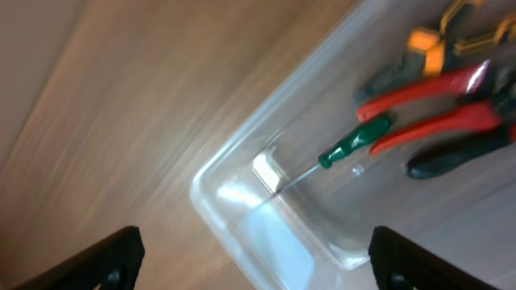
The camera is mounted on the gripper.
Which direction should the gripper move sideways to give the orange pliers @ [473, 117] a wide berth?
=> left
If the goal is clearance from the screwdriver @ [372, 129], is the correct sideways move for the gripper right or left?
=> left
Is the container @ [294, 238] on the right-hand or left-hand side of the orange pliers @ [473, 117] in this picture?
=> left
